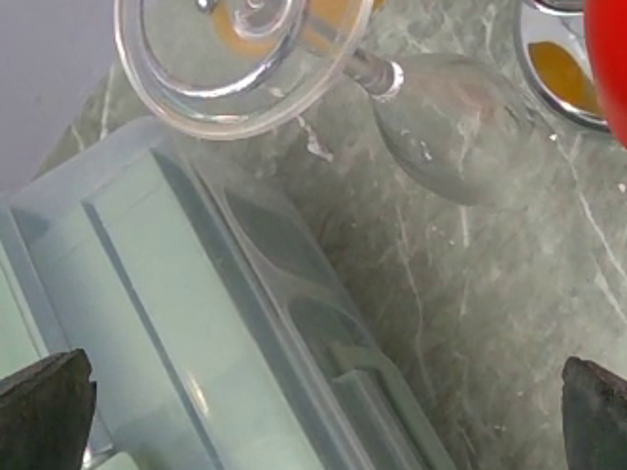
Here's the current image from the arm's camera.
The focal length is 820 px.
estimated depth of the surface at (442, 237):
531 mm
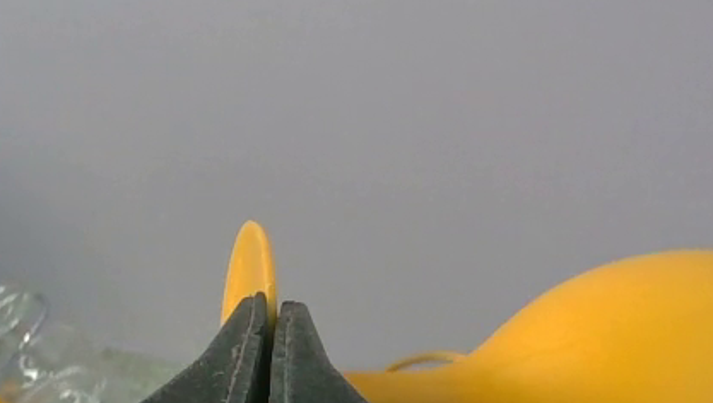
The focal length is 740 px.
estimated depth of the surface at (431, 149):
539 mm
